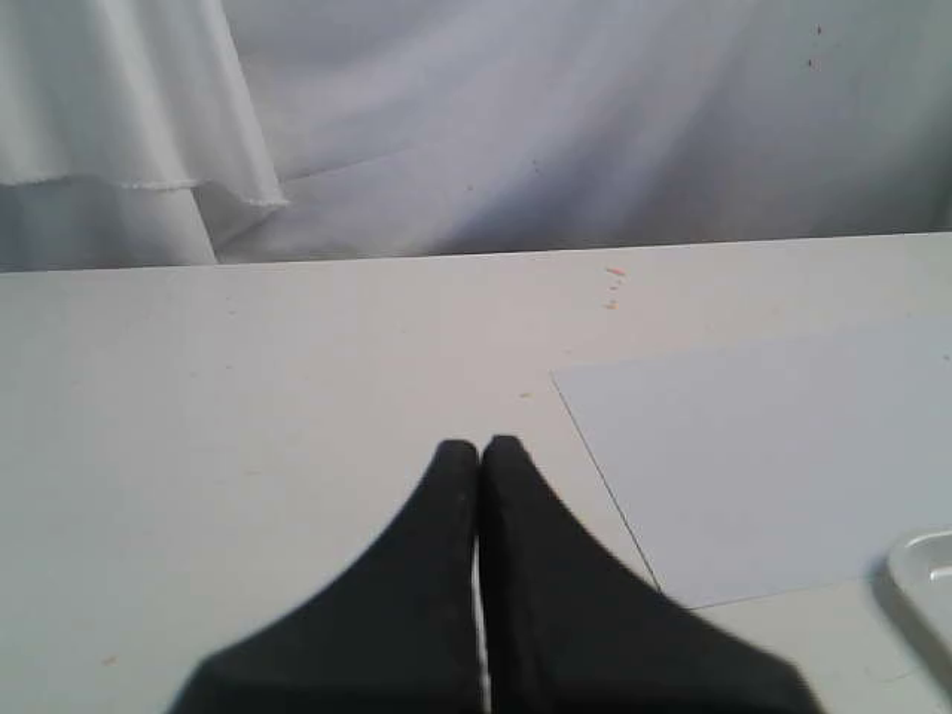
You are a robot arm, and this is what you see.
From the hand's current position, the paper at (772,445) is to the right.
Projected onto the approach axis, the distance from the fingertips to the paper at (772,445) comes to 28.3 cm.
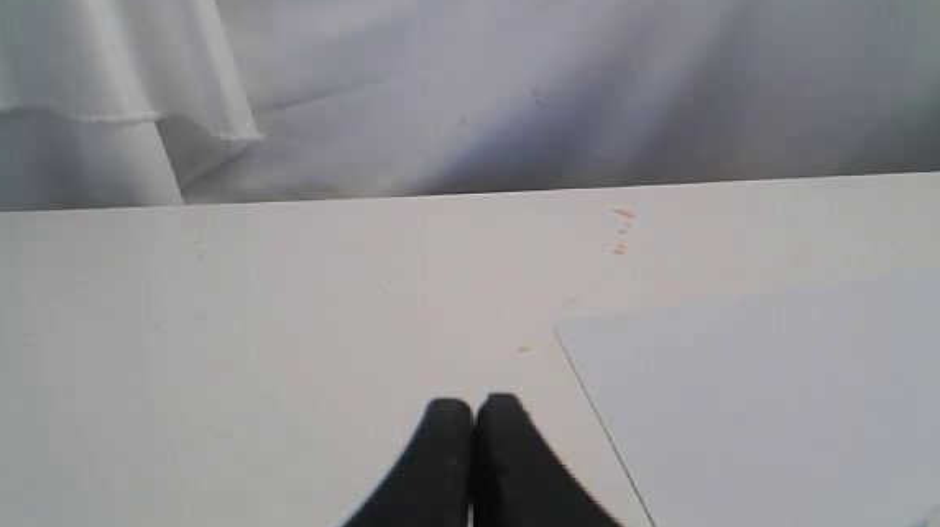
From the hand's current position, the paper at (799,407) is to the right.
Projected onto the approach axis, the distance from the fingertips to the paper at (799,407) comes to 28.2 cm.
